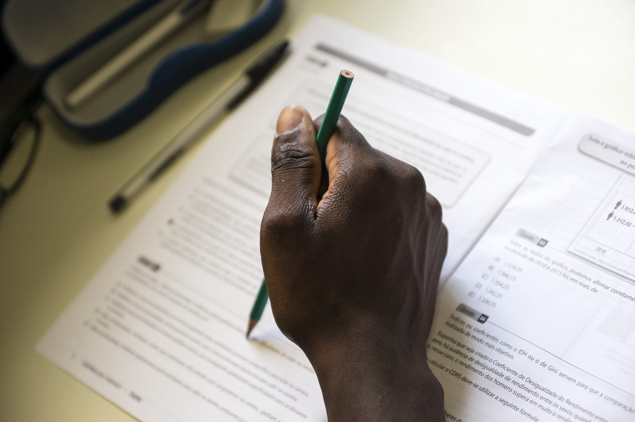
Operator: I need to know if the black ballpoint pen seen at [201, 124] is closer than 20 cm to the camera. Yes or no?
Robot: No.
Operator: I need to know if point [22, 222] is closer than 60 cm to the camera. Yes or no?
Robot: Yes.
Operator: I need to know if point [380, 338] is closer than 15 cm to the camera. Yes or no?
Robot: No.
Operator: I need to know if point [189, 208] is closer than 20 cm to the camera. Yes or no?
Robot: No.
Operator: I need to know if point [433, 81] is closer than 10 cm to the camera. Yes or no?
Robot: No.
